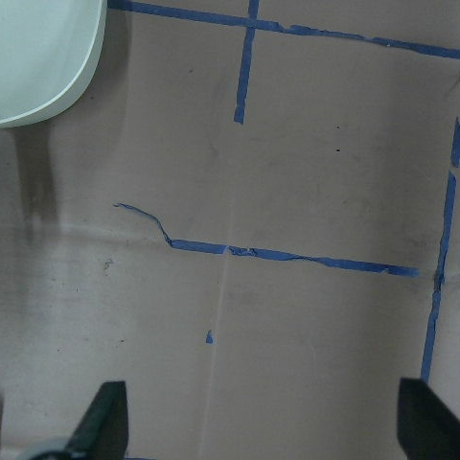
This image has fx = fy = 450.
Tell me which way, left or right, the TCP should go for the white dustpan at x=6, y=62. That's left.
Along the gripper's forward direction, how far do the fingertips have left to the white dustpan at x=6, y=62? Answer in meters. 0.319 m forward.
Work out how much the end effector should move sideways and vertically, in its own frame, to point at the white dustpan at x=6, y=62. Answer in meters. Move the gripper 0.241 m left and 0.196 m up.
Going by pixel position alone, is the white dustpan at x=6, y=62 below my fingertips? No.
